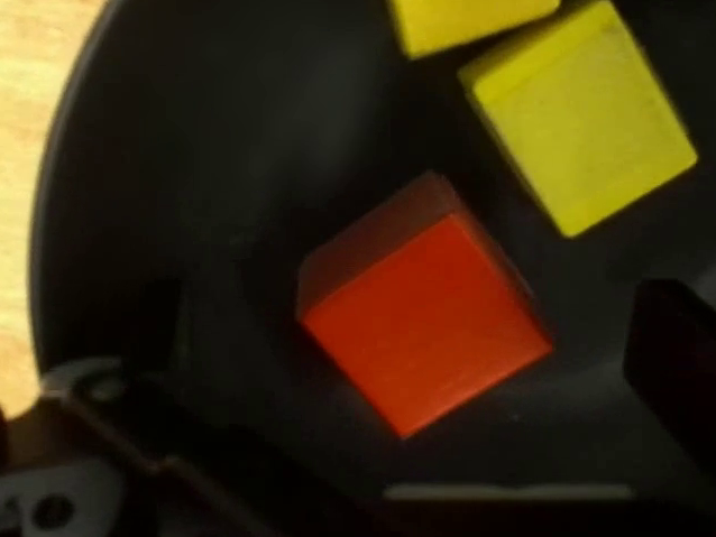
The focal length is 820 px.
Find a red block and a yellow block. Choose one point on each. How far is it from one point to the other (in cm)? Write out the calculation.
Red block: at (427, 326), depth ~ 14.9 cm
Yellow block: at (586, 123), depth ~ 14.6 cm
Difference in the image plane ~ 4.6 cm
Depth difference = 14.9 - 14.6 = 0.3 cm
Total distance = sqrt(difference in the image plane**2 + depth difference**2) = sqrt(4.6**2 + 0.3**2) = 4.6 cm
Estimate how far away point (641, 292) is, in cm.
15.7
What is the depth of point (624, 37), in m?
0.140
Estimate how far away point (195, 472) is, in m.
0.089
